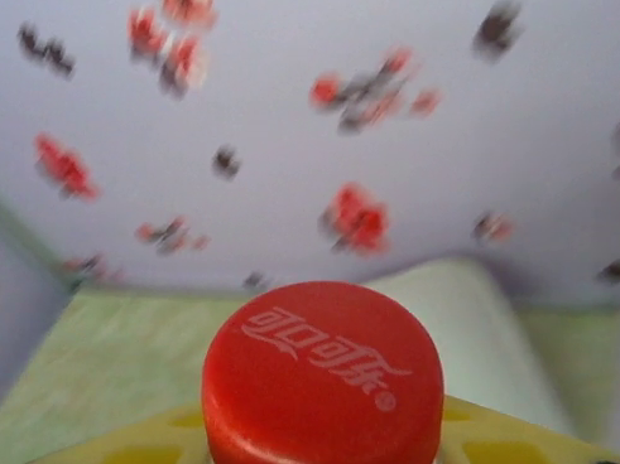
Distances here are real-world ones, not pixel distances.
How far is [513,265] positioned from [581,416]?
0.582 ft

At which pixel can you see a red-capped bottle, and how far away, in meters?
[321,392], 0.063 meters

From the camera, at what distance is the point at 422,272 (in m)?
0.545

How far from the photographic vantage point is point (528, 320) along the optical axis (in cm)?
57.2

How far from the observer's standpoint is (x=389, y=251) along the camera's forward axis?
62.9 centimetres

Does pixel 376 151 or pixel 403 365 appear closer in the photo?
pixel 403 365

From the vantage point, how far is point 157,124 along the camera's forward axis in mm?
578

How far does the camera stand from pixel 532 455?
0.069m

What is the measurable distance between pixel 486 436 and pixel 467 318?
1.456ft

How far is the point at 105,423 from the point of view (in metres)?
0.666

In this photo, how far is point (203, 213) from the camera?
0.680 m

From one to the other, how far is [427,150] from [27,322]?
765mm

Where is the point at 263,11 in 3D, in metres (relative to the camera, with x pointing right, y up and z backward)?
(-0.042, 0.198, -0.436)

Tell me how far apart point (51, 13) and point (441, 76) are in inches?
15.76

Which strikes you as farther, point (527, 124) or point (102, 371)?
point (102, 371)

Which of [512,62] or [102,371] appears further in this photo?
[102,371]

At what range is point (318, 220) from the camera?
2.047 feet

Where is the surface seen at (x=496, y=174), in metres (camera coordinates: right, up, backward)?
(0.189, 0.058, -0.495)
